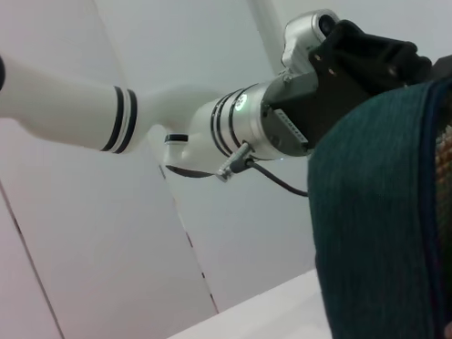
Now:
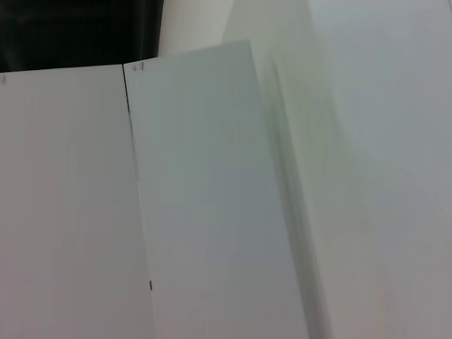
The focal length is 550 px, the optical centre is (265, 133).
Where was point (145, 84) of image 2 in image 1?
out of view
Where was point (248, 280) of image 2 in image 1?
[223, 69]
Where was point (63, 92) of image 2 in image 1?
out of view
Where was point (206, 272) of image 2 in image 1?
[181, 69]
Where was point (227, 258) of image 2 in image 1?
[199, 53]
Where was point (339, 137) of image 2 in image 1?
out of view
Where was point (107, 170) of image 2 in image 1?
out of view
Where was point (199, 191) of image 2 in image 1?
out of view
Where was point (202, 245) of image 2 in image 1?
[172, 45]
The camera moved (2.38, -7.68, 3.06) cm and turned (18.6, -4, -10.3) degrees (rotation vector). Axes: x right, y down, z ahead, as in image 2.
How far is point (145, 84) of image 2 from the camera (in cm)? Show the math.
Same point in image 1: out of view, so can't triangulate
Depth by eye ≈ 156.7 cm
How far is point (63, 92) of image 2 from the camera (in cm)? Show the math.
Same point in image 1: out of view, so can't triangulate
Depth by eye ≈ 154.2 cm
